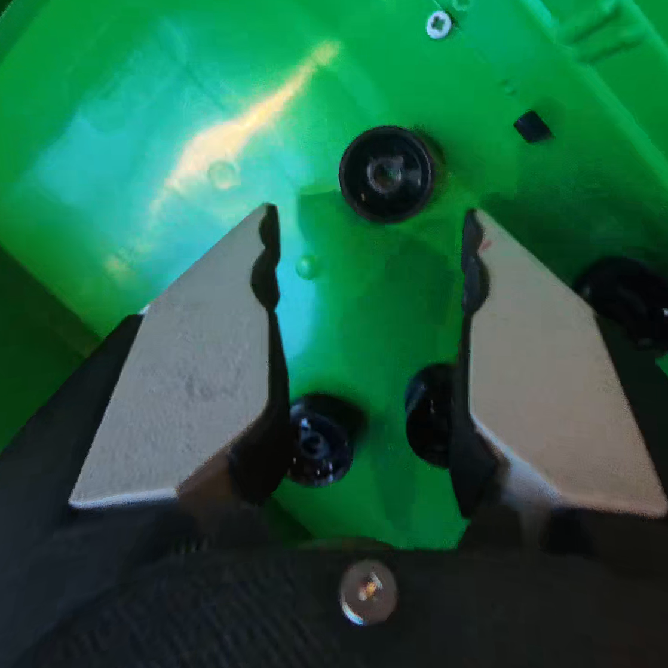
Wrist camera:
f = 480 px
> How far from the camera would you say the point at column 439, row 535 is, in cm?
21.5cm
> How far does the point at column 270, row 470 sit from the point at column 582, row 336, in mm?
58mm
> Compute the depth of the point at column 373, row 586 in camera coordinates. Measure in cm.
5.7cm
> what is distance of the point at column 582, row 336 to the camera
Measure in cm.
8.5cm
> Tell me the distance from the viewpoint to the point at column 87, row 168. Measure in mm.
172mm
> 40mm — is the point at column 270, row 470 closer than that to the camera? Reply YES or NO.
NO
